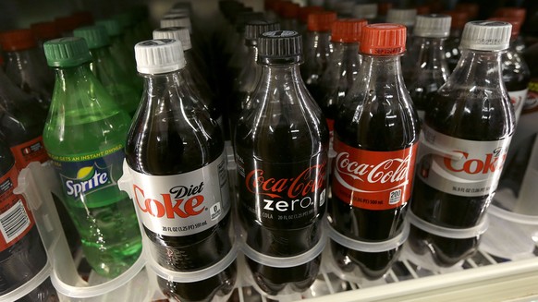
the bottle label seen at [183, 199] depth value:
0.369 meters
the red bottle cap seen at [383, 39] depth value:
0.362 meters
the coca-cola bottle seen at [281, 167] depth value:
0.373 meters
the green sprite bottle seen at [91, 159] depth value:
0.401 meters
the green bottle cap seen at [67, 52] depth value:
0.379 meters
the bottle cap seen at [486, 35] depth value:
0.382 meters
